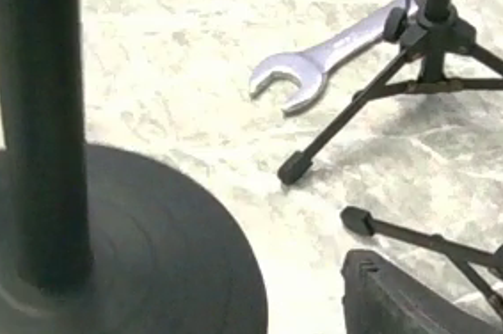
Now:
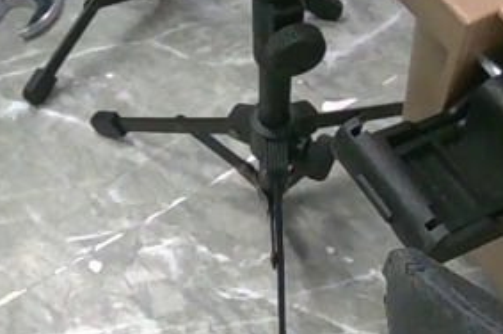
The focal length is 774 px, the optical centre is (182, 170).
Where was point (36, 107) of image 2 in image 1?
[287, 186]
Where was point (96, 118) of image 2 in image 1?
[347, 212]
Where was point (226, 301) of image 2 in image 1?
out of view
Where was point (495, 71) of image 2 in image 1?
out of view
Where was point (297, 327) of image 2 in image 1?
out of view
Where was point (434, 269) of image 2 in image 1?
on the gripper
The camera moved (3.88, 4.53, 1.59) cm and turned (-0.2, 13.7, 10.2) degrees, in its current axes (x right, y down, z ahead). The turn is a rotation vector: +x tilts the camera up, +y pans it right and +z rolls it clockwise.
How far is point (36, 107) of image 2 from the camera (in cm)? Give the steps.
In image 1: (287, 186)
Lens distortion: small
With the camera's turn undone = (287, 186) rotated by (0.2, -13.7, -10.2) degrees = (103, 181)
Shift in y = 181 − 107 = 74 px
Pixels from centre = 181 − 170 = 11 px
Depth = (focal length × move down − pixels from centre × move ahead) / shift = (774 × 4.53 − 11 × 1.59) / 74 = (3506.22 − 17.49) / 74 = 3488.73 / 74 = 47.1 cm
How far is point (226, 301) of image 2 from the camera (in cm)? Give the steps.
In image 1: out of view, so can't triangulate
Estimated depth ≈ 38.8 cm
